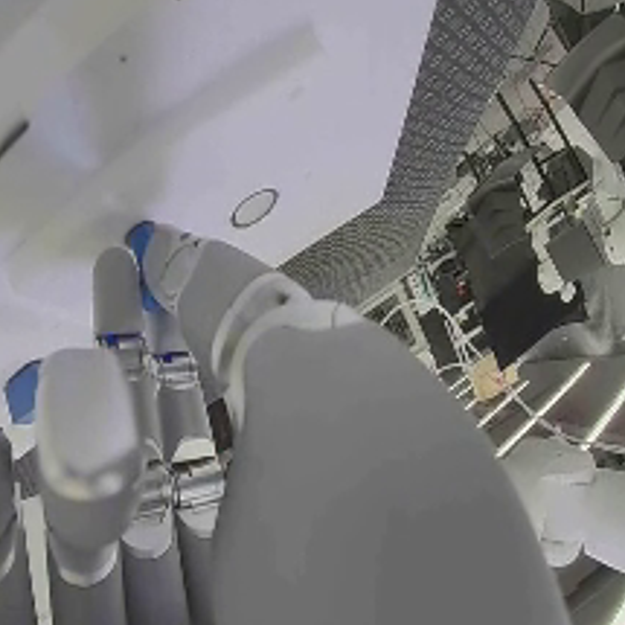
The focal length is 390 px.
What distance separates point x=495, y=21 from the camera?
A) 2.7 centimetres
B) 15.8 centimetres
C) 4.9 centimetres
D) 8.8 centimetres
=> B
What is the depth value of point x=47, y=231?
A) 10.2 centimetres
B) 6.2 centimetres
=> A
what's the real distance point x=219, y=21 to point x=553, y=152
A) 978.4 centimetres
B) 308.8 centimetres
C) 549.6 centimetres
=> B
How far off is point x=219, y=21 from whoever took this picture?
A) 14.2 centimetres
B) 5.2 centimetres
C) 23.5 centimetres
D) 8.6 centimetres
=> D
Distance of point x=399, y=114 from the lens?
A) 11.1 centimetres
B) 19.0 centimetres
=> B
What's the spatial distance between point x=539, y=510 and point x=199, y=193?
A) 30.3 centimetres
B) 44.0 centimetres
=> B
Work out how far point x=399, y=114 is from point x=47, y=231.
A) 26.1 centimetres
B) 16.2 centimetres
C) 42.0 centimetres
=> B
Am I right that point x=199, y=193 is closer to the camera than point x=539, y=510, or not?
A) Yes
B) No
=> A
